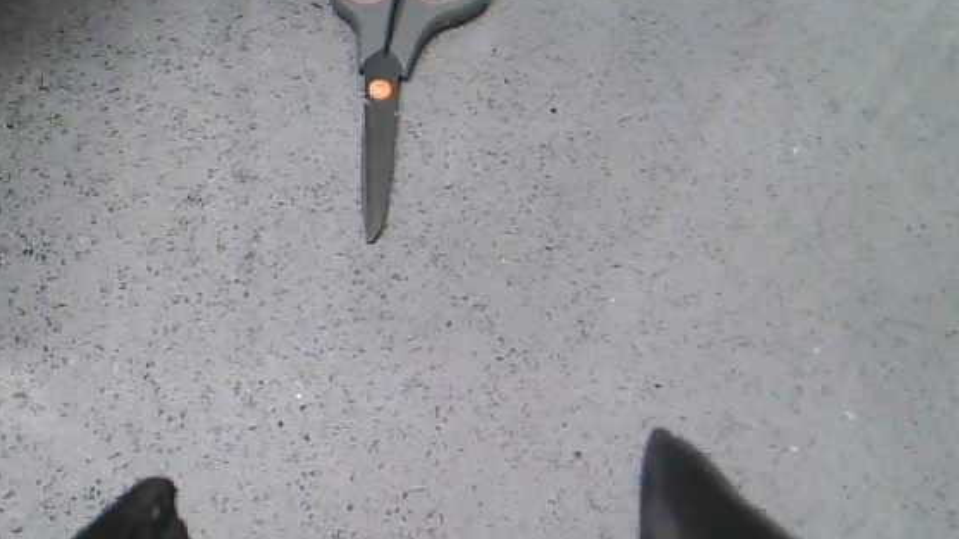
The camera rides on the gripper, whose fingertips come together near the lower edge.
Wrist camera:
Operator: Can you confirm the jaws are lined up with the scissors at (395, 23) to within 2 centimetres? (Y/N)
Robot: N
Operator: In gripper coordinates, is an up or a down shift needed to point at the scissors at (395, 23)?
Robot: up
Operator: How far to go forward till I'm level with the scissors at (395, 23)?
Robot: 327 millimetres
